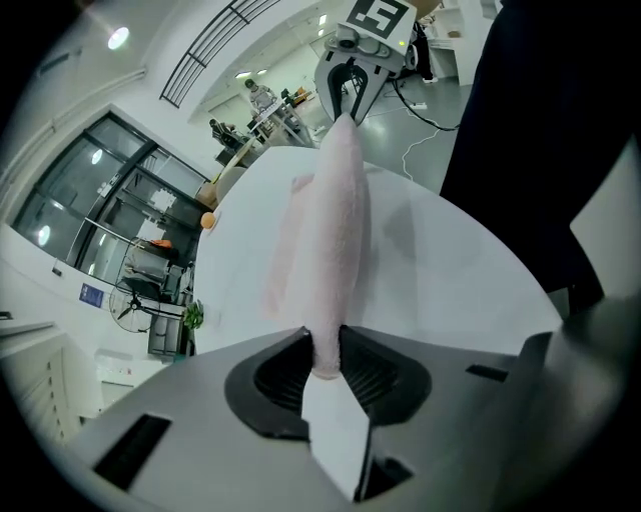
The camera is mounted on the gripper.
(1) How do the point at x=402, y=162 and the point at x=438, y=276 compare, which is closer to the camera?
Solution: point at x=438, y=276
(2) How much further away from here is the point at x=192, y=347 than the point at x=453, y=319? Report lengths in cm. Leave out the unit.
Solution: 47.0
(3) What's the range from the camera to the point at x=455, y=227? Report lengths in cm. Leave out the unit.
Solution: 14.7
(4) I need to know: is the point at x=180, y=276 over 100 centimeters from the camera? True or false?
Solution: true
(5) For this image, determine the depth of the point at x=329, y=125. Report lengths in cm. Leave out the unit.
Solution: 213.3
